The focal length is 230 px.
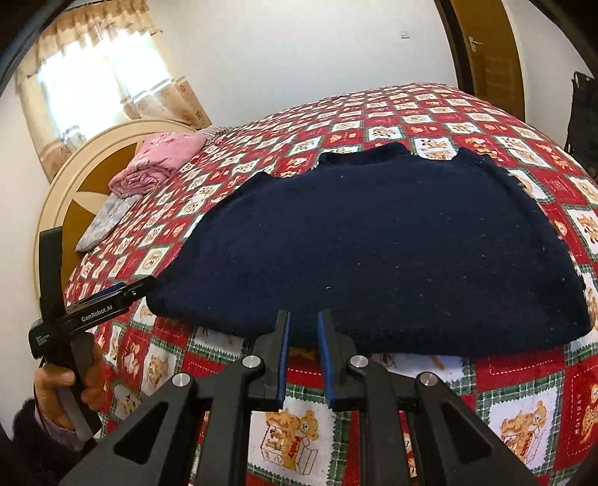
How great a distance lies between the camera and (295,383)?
0.159 m

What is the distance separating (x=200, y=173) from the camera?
2.329 feet

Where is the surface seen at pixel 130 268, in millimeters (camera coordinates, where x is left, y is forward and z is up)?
(382, 411, -24)

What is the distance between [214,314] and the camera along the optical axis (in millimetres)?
193

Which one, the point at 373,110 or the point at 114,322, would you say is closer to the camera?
the point at 114,322

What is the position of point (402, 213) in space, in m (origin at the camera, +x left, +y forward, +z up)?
(-0.098, 0.204, 0.042)

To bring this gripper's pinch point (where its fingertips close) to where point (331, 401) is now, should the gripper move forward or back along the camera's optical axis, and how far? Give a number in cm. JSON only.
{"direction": "back", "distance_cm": 6.8}

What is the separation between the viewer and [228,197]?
1.121 ft

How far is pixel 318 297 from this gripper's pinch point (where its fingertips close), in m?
0.044

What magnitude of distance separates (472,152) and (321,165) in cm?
22.6

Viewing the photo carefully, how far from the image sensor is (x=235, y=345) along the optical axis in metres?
0.200

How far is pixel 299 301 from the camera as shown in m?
0.175

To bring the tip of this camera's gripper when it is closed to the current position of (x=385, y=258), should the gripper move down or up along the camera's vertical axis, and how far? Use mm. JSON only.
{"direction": "up", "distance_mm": 36}

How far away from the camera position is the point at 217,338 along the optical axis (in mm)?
212

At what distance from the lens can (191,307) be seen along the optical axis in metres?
0.201

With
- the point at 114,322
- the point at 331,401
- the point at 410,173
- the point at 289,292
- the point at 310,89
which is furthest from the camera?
the point at 310,89

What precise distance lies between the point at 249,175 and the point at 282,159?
0.299 feet

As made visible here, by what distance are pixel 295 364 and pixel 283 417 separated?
0.045 m

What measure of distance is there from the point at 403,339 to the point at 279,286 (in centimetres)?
10.9

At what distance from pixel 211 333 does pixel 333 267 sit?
143 millimetres

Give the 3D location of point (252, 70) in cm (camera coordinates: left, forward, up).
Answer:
(43.7, 150.3, 165.8)

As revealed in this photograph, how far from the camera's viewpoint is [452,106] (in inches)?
17.99

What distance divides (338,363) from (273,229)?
7.61 inches

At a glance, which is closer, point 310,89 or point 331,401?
point 331,401

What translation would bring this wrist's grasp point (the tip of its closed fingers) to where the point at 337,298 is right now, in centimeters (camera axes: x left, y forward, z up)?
(-2.5, 3.4, 0.6)

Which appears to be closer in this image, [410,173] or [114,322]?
[410,173]

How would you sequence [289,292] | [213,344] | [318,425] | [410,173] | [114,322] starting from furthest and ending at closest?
[114,322], [410,173], [213,344], [289,292], [318,425]
